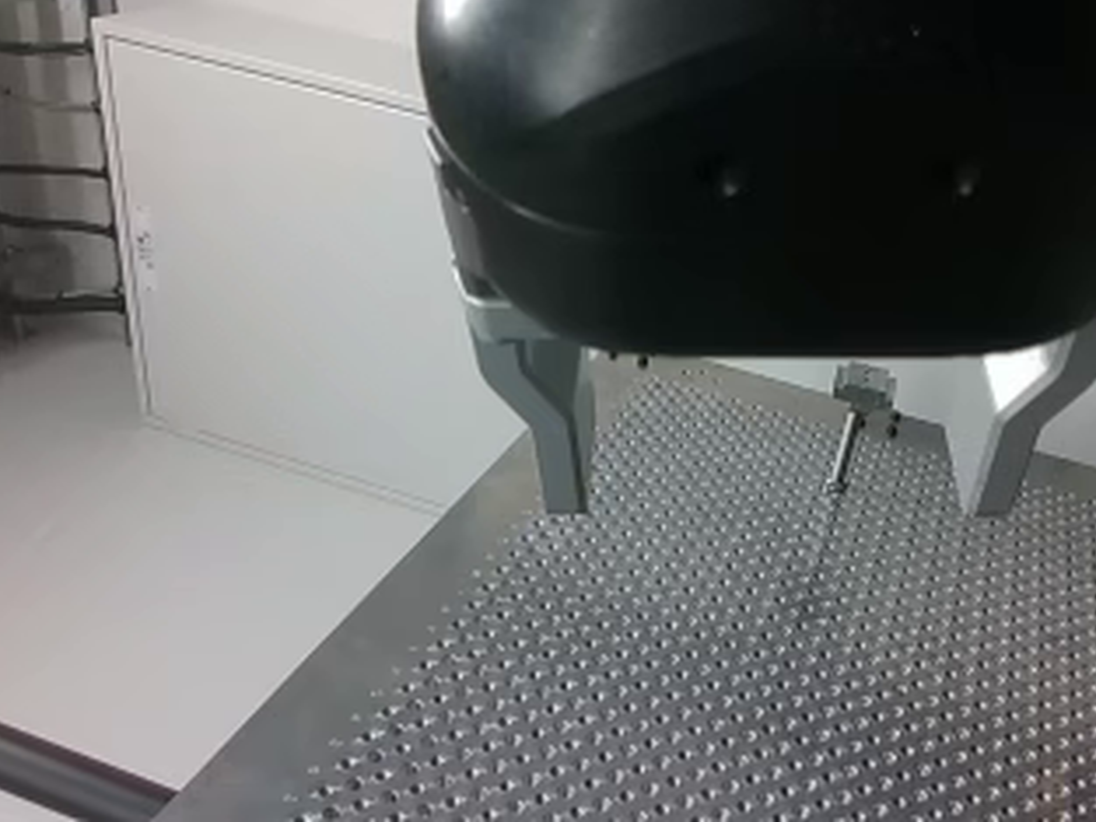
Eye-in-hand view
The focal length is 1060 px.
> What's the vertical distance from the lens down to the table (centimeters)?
about 46.4 cm
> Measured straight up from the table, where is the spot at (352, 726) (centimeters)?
about 0.0 cm
